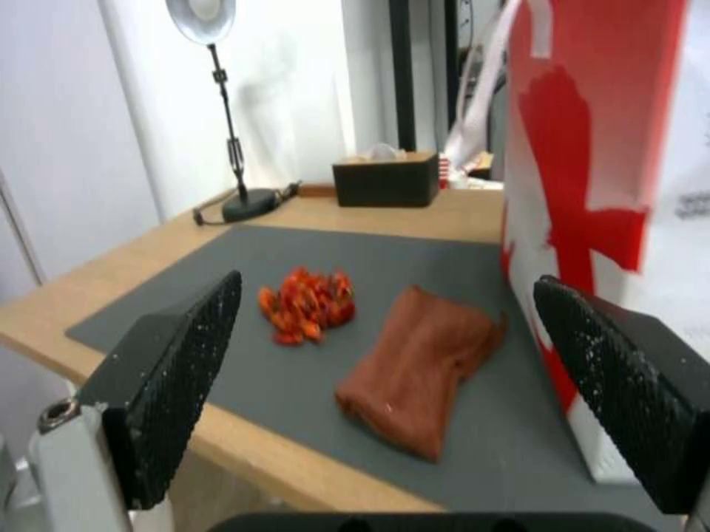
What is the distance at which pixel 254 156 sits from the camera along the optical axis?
3.560 feet

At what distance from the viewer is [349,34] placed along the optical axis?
0.87 m

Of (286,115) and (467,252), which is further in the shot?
(286,115)

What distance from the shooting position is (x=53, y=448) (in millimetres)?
59

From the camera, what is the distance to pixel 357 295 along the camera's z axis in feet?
1.78

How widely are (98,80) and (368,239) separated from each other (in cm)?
109.1

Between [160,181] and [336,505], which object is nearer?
[336,505]

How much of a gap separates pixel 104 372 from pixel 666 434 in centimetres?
11.8

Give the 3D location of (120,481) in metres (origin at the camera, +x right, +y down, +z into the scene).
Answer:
(-0.047, 0.031, 0.070)

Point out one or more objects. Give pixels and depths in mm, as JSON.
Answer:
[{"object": "brick-red towel", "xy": [421, 367], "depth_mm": 365}, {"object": "red-and-white takeout bag", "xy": [592, 148], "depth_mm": 241}]

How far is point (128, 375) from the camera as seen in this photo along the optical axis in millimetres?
73

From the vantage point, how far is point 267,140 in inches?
41.11

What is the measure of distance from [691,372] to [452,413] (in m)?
0.28

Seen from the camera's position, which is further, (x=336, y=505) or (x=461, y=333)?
(x=461, y=333)

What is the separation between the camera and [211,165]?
1.17 metres

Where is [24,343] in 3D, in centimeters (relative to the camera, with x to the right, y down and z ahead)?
(-56.3, 9.0, 59.9)

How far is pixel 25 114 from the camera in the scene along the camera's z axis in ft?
3.40

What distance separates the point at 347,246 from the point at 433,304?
0.27 m
